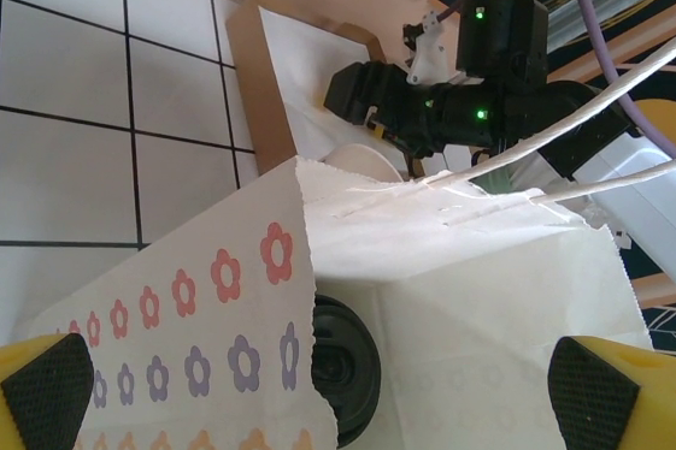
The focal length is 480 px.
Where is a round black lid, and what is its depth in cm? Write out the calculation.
Location: (352, 368)
Edge pixels: (346, 306), (346, 445)
Apparent size = 445 − 306 = 139 px
Actual size ≈ 7.9 cm
Depth = focal length × actual size ÷ apparent size = 480 × 7.9 ÷ 139 = 27.3 cm
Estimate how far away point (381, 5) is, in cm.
67.1
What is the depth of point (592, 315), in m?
0.24
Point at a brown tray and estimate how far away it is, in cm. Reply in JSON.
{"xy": [246, 51], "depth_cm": 49.6}
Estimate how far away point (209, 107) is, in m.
0.47
